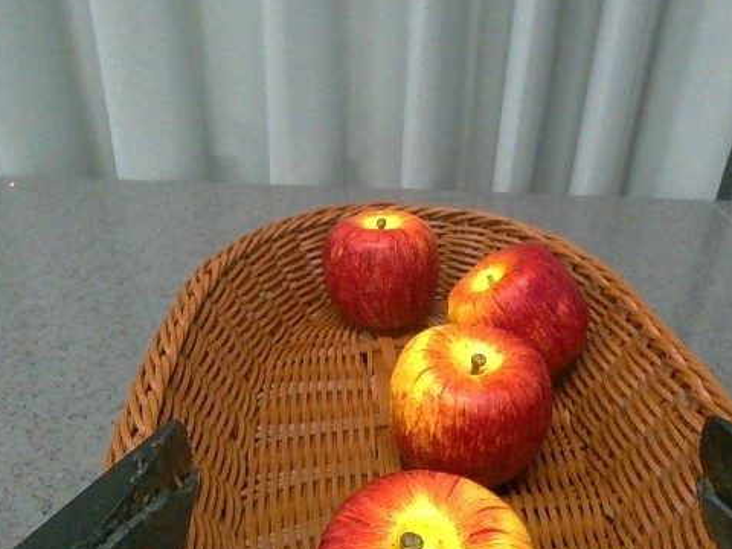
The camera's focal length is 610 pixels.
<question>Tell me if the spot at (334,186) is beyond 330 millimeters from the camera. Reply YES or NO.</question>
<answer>YES</answer>
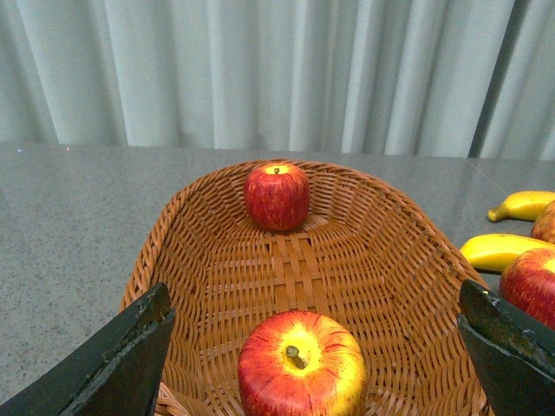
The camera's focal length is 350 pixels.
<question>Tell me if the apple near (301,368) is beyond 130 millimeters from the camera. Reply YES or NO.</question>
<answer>YES</answer>
